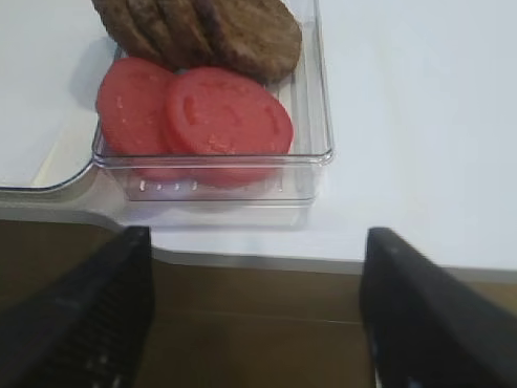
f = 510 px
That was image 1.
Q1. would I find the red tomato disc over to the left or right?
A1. left

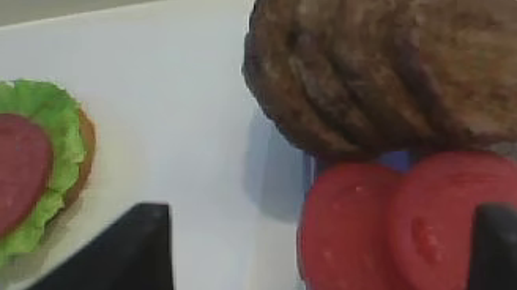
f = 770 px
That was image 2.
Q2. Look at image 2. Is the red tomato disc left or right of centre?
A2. right

